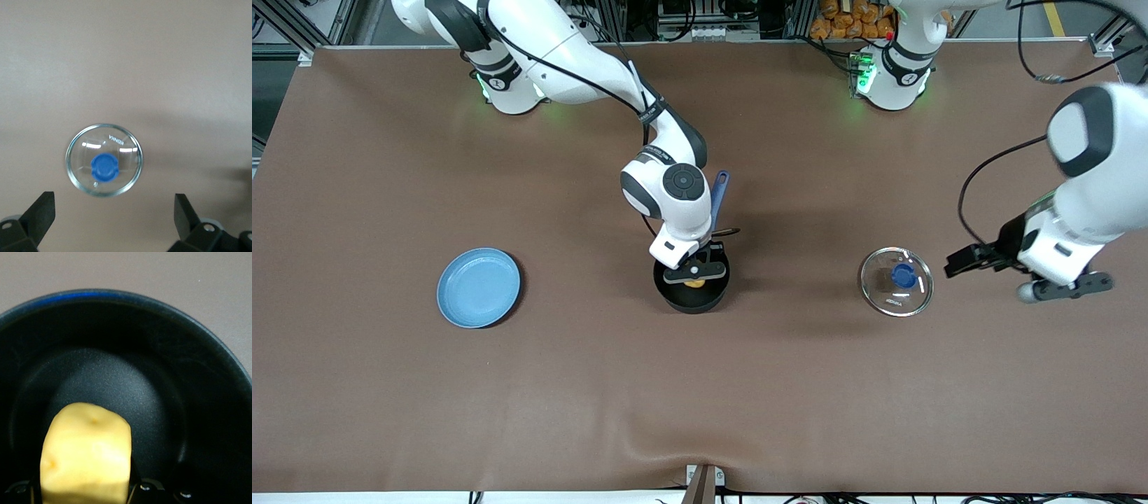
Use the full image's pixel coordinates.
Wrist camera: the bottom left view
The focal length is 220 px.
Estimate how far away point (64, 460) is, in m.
0.118
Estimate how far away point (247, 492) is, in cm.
11.1
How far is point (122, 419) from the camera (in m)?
0.139
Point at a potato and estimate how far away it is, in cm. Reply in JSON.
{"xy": [84, 460], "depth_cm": 11.8}
